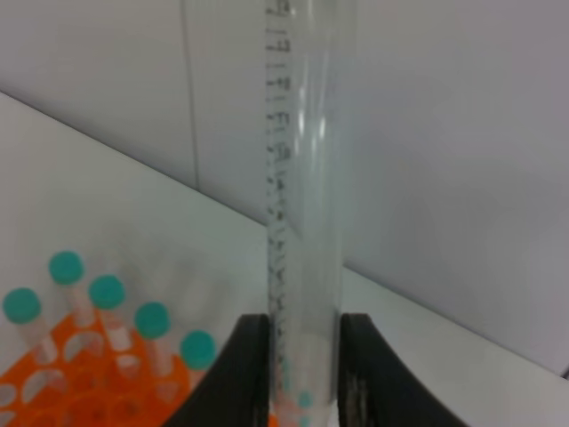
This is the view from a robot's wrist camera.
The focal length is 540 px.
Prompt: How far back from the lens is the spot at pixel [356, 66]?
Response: Approximately 38.0 centimetres

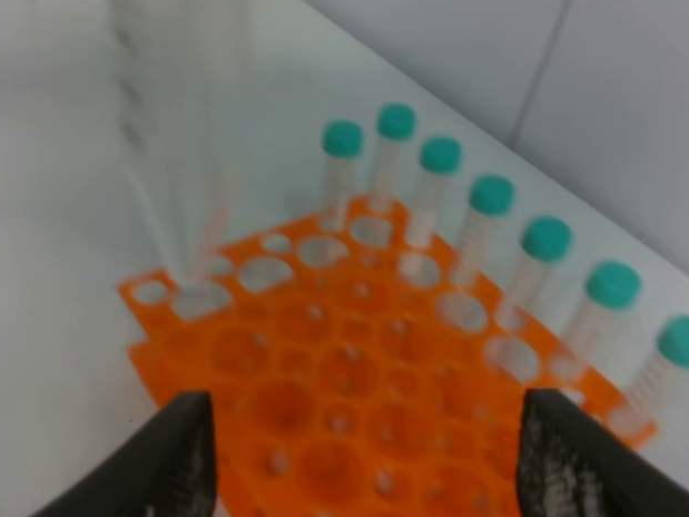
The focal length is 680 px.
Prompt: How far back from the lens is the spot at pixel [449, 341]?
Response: Approximately 34.6 centimetres

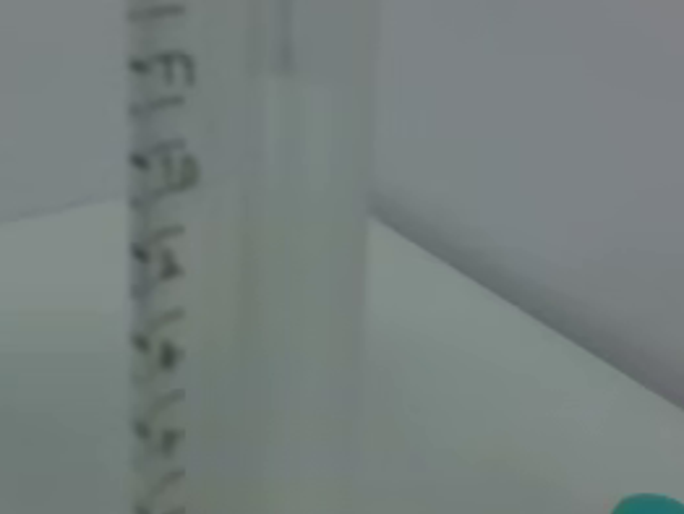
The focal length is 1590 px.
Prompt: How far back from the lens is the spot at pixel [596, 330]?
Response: Approximately 76.3 centimetres

